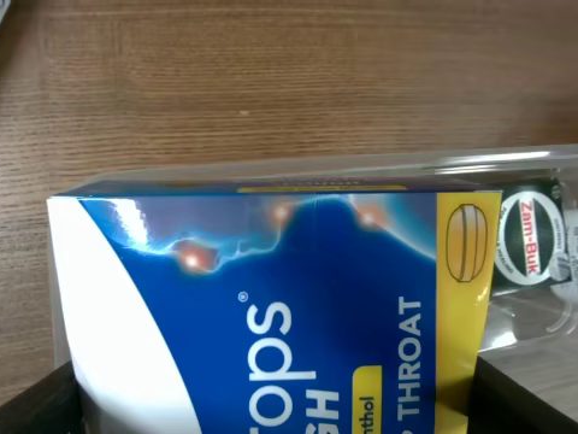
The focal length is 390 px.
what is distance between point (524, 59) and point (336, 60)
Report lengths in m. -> The estimated distance from point (336, 60) to point (524, 59) is 0.137 metres.
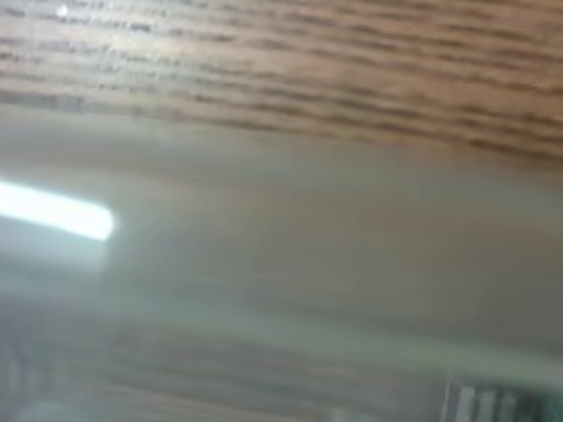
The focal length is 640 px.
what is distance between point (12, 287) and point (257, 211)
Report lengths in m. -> The estimated distance from point (257, 211) to point (12, 287) is 0.059 metres.
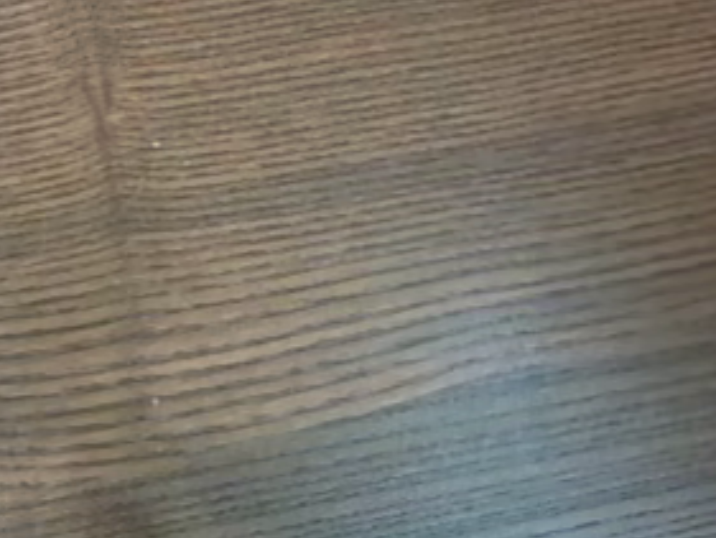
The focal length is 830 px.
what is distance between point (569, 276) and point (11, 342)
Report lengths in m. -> The estimated distance from point (11, 342) to point (569, 276) is 0.123 metres.
